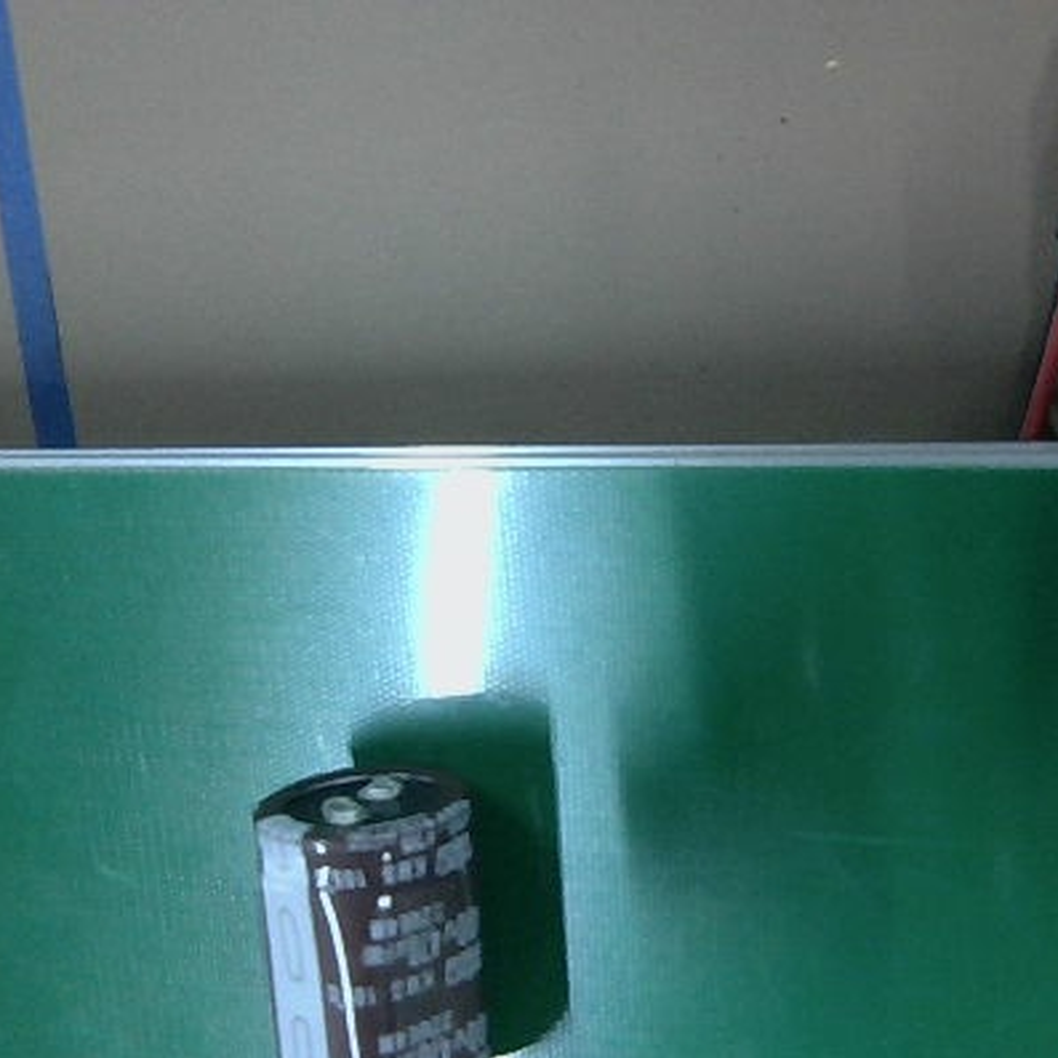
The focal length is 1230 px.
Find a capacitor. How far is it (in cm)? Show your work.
Location: (363, 851)
Opposite edges: (273, 982), (481, 966)
Size in pixels = √((481 - 273)² + (982 - 966)²) = 209 px
Physical size ≈ 2.8 cm
Depth = focal length · physical size / size in pixels = 1230 · 2.8 / 209 = 16.5 cm
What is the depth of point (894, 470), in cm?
15.7
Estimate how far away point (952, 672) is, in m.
0.16
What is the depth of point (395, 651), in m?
0.18
